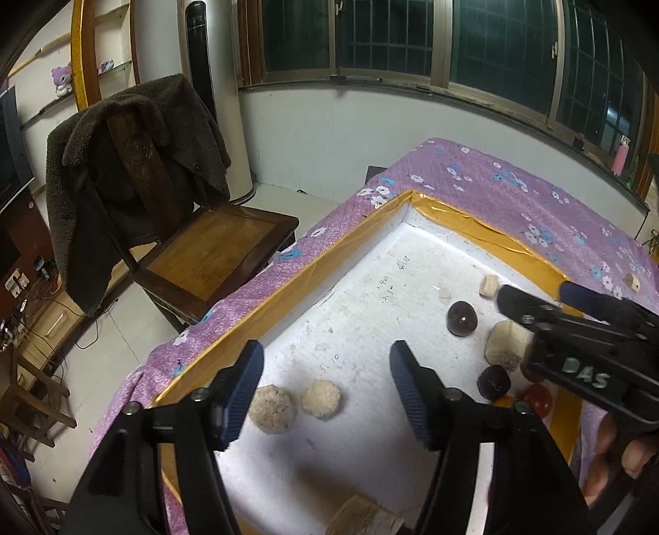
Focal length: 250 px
Tell me the distance from the viewpoint to point (450, 157).
=> 43.7 centimetres
For this image, determine the depth of the dark plum at (462, 318).
=> 16.3 centimetres
How far do you reckon point (259, 182) is from the white tray at (370, 312)?
=> 198.2 centimetres
Kindly provide the distance between point (305, 337) and point (285, 99).
=> 161.0 centimetres
Quick one: depth of point (375, 462)?
=> 11.5 centimetres
Does point (305, 337) sit beyond the 9 centimetres mark from the camera?
=> yes
